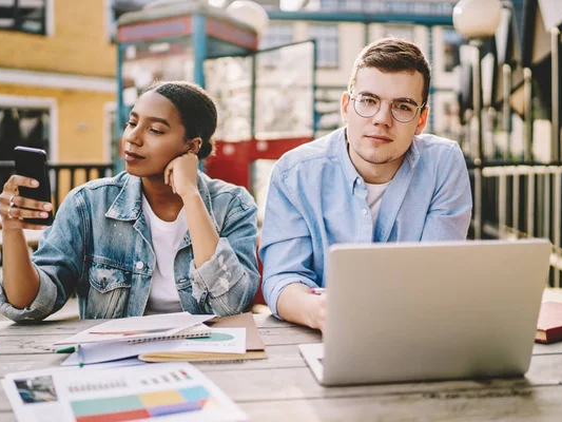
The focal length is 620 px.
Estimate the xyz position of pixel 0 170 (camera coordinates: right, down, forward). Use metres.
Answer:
(-2.10, -0.30, 4.62)

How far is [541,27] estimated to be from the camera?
21.2ft

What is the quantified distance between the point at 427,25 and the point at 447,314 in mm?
6321

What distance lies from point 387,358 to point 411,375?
0.07 m

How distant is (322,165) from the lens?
1.81 m

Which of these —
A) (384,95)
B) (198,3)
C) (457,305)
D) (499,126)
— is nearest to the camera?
(457,305)

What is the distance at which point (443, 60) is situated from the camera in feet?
80.4

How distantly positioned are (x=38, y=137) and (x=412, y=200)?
9.92 meters

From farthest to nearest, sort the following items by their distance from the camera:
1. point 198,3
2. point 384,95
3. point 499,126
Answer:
point 499,126, point 198,3, point 384,95

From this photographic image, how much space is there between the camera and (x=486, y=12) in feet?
12.8

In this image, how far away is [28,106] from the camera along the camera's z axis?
405 inches

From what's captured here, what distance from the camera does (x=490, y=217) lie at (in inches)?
361

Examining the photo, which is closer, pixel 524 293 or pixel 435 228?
pixel 524 293

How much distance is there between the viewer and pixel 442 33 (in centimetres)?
2460

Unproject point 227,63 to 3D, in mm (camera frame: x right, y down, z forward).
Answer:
(-487, -1333, 5588)

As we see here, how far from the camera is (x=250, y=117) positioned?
5.79 meters

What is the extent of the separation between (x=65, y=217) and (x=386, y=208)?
2.99ft

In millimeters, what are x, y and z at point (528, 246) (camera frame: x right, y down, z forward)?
(396, 56, 984)

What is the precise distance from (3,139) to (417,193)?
9.98 m

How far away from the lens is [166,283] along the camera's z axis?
1.79 meters

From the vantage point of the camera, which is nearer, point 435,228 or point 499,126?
point 435,228

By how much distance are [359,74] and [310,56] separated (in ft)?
12.5

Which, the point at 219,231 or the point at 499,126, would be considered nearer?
the point at 219,231
